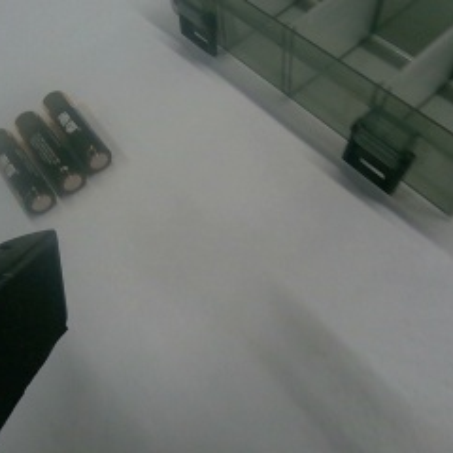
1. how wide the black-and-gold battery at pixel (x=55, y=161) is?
0.014 m
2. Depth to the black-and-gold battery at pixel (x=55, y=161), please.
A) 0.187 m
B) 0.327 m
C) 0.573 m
A) 0.187 m
